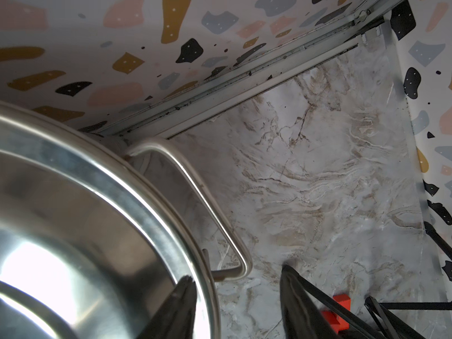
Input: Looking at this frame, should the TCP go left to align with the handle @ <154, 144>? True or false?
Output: true
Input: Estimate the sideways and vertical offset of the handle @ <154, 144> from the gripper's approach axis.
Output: Left 4.3 centimetres, up 5.8 centimetres.
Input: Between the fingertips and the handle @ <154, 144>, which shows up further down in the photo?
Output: The fingertips.
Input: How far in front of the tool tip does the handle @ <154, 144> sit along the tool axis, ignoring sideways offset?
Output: Roughly 3.1 centimetres.
